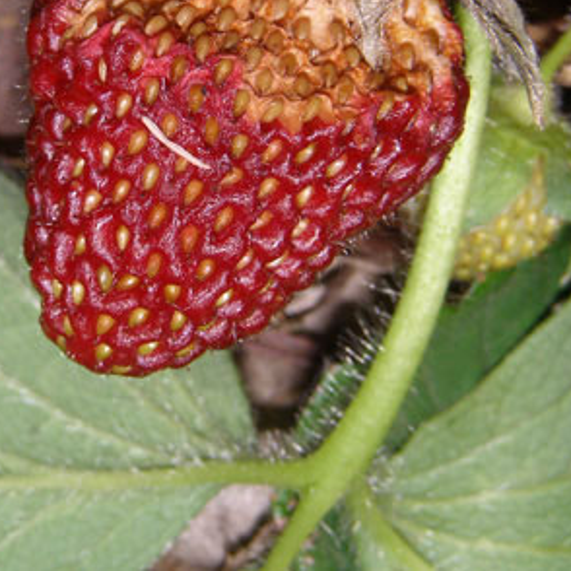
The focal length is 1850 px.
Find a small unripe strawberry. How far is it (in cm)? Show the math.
Location: (523, 191)
Edge pixels: (502, 268), (550, 119)
Apparent size = sqrt((550 - 502)**2 + (268 - 119)**2) = 157 px
Actual size ~ 1.0 cm
Distance = focal length * actual size / apparent size = 1850 * 1.0 / 157 = 11.8 cm
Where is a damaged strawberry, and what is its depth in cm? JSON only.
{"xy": [228, 86], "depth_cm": 9.9}
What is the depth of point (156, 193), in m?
0.100
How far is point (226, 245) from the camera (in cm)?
10.0
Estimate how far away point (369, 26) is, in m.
0.097
